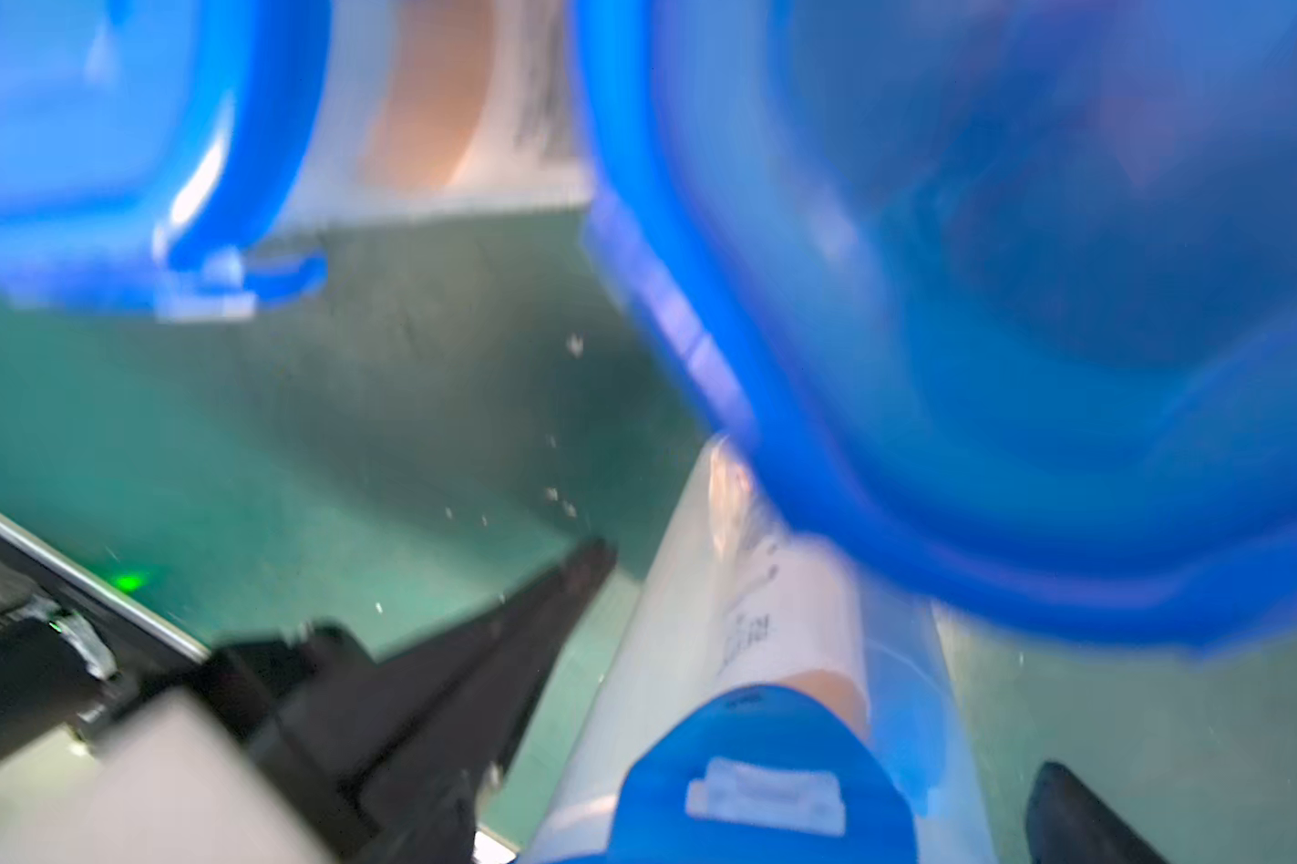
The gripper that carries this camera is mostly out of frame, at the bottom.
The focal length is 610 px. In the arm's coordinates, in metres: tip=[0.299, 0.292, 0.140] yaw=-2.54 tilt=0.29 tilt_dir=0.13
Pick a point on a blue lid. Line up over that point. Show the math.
Blue lid: at (89, 97)
Going straight down, the gripper lands at: (837, 494)
Error right in the picture ~ -0.069 m
Error up in the picture ~ 0.091 m
Picture right, in the arm's axes = (cos(yaw), sin(yaw)) = (cos(-2.54), sin(-2.54)) = (-0.824, -0.566)
Picture up, in the arm's axes = (-sin(yaw), cos(yaw)) = (0.566, -0.824)
Move = error right * picture right + error up * picture up = -0.069 * (-0.824, -0.566) + 0.091 * (0.566, -0.824) = (0.108, -0.036) m
Goal = tip + move = (0.299, 0.292) + (0.108, -0.036) = (0.407, 0.256) m
Length of the move = sqrt(0.108**2 + (-0.036)**2) = 0.114 m
Already lined up (within 0.02 m)? 0.114 >= 0.02, so no
